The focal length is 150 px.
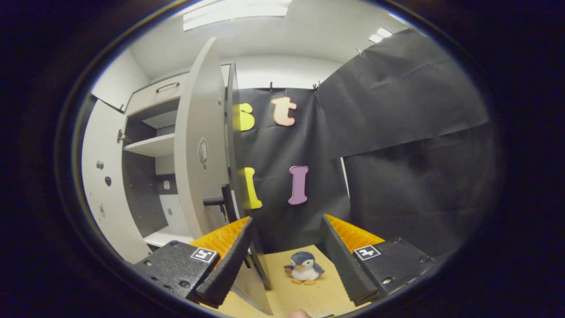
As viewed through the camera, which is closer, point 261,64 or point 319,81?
point 319,81

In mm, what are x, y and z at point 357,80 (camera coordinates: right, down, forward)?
(439, -535, 602)

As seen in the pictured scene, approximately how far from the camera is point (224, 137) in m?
0.38

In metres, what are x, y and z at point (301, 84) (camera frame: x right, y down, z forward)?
(0.186, -0.836, 1.160)

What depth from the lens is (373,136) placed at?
60.6 cm

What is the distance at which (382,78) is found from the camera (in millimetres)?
439

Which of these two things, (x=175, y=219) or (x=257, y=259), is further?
(x=175, y=219)

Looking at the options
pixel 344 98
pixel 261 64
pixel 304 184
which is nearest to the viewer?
pixel 344 98

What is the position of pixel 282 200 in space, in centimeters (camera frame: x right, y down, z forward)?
(0.3, 30.3, 93.9)

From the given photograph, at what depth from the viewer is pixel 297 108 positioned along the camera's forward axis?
1060 mm

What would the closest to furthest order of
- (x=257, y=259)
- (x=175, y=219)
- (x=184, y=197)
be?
(x=184, y=197)
(x=257, y=259)
(x=175, y=219)

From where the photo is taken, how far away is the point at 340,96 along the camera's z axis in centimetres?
79.8

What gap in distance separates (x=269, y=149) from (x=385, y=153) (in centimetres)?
72.7

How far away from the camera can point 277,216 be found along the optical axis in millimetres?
916

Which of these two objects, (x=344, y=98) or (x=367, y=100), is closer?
(x=367, y=100)

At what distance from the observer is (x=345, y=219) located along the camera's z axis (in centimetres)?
95.0

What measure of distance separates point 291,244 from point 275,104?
4.052 ft

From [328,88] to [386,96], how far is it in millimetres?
549

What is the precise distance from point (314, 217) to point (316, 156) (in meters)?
0.52

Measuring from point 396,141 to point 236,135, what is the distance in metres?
0.68

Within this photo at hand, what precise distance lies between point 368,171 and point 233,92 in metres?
0.79

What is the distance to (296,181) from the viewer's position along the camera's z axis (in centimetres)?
97.5

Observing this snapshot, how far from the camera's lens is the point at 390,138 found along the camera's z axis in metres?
0.51
